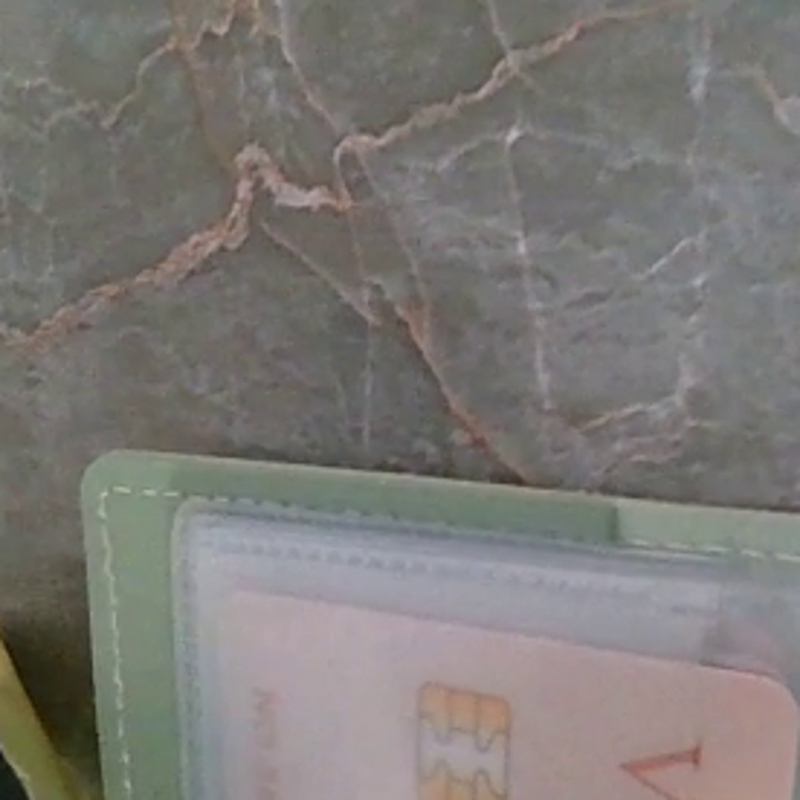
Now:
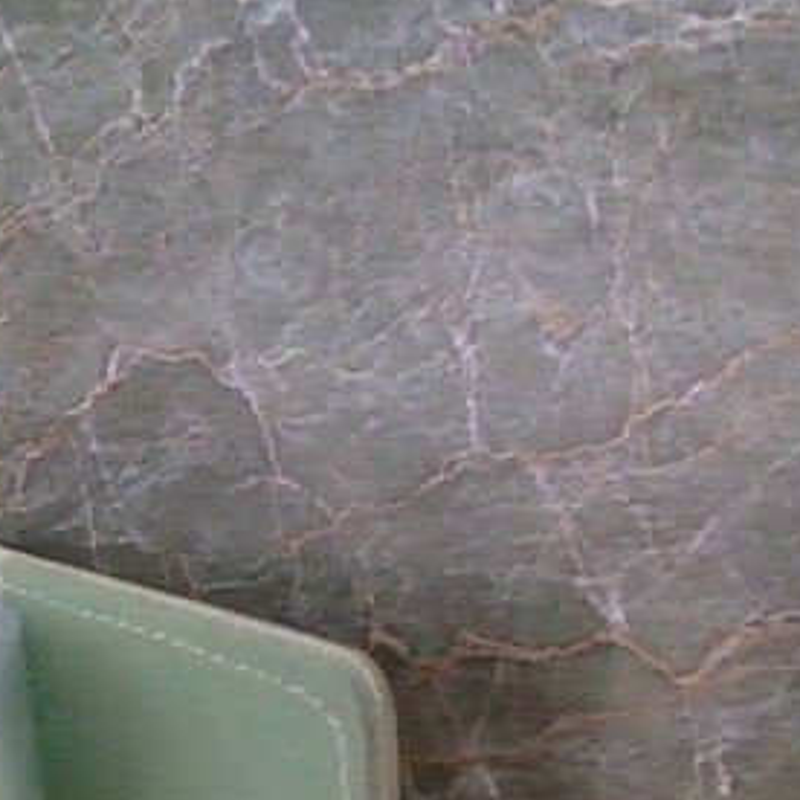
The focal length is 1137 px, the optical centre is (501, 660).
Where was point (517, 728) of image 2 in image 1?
out of view
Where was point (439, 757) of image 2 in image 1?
out of view
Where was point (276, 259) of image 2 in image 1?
out of view
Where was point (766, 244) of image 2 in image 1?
out of view
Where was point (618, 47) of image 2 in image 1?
out of view
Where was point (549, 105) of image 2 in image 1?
out of view
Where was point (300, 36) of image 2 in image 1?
out of view
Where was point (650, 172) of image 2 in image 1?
out of view
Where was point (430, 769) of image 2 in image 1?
out of view
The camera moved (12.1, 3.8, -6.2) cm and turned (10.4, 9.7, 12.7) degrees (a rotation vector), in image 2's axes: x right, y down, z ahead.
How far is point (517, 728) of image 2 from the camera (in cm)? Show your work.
Same point in image 1: out of view, so can't triangulate
Estimated depth ≈ 11.8 cm
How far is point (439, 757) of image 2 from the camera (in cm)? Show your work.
Same point in image 1: out of view, so can't triangulate
Estimated depth ≈ 12.1 cm
